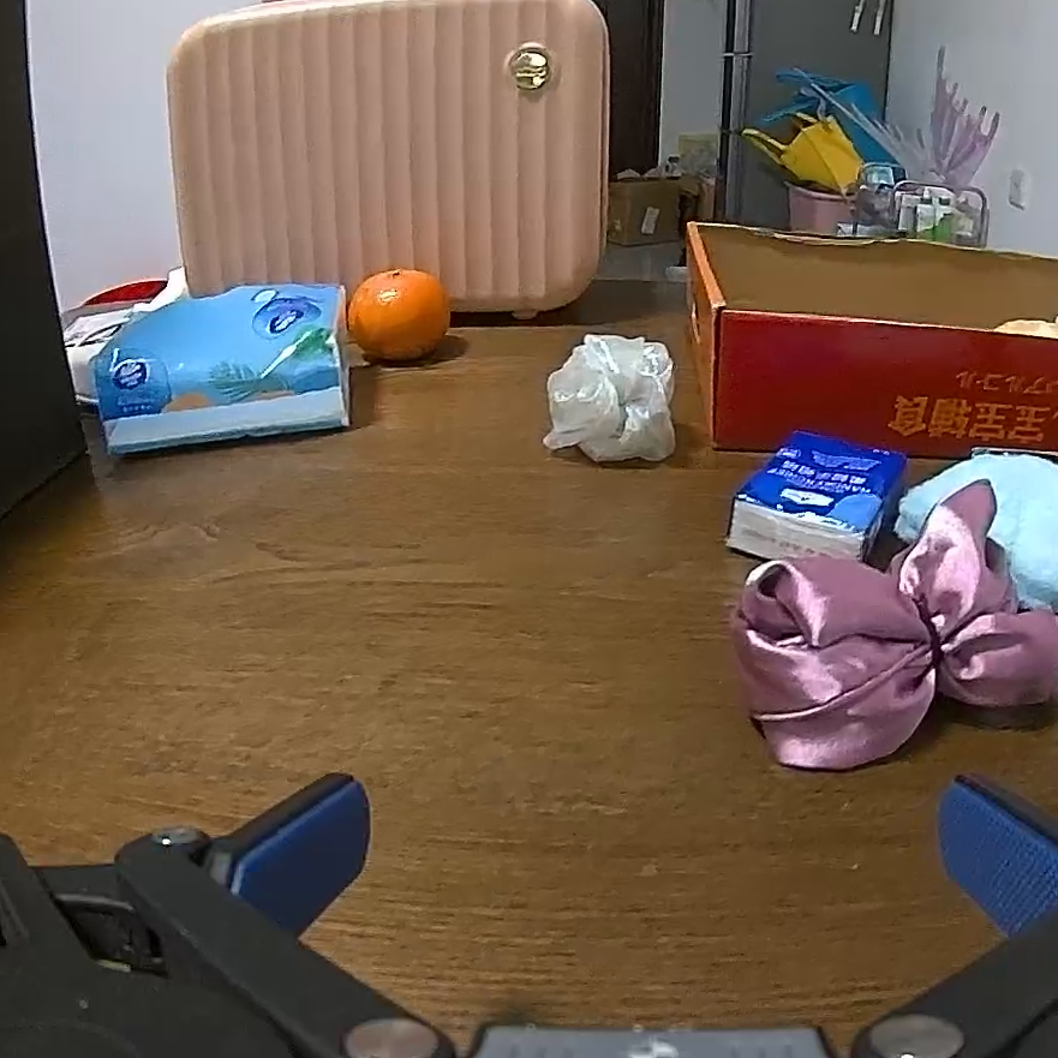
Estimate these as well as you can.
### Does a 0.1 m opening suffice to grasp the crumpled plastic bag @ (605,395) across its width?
yep

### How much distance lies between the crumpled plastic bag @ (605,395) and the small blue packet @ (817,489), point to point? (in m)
It's about 0.11 m.

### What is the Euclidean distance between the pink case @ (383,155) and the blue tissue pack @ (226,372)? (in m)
I get 0.21 m.

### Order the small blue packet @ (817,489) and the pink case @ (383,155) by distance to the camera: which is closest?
The small blue packet is nearer the lens.

